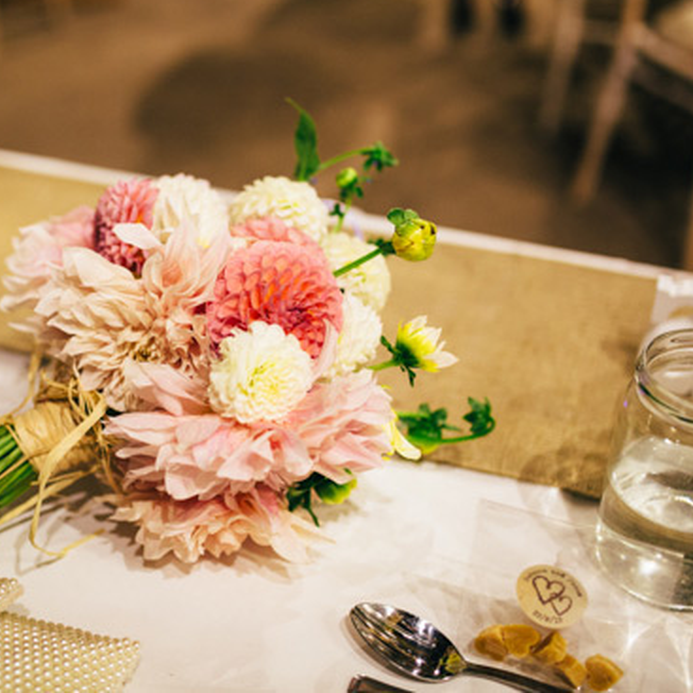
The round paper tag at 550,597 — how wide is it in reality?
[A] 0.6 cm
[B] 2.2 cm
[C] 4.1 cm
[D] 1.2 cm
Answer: [C]
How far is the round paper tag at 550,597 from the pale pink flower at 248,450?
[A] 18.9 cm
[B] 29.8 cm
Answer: [A]
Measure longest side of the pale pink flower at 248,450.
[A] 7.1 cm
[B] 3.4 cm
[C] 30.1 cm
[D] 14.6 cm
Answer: [D]
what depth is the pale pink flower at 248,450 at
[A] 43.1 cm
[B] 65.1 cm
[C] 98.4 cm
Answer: [B]
